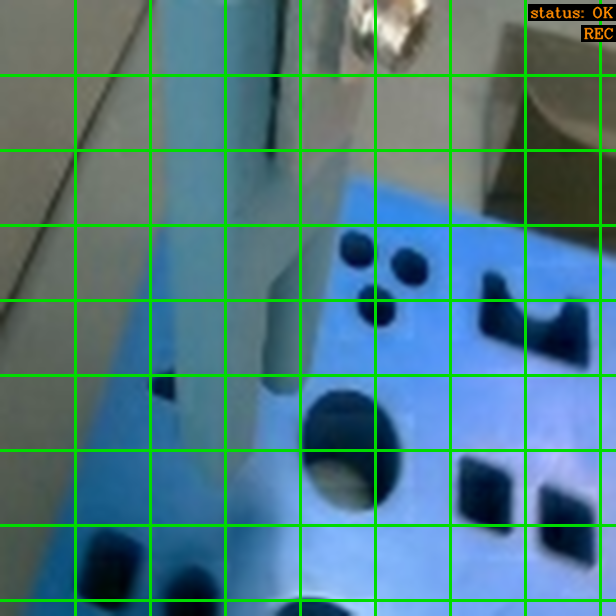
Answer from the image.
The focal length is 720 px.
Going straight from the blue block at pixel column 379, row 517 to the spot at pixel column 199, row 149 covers 7.4 in.
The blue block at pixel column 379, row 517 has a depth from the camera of 11.8 in.
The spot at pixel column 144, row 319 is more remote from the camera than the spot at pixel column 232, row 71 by 8.1 in.
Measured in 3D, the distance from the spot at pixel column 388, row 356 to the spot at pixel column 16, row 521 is 7.1 in.
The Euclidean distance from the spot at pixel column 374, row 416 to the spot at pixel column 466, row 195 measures 6.6 in.
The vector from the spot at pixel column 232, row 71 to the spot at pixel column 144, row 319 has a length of 8.6 in.
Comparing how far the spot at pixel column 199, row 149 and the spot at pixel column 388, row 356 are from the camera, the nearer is the spot at pixel column 199, row 149.
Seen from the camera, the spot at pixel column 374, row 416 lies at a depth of 12.9 in.
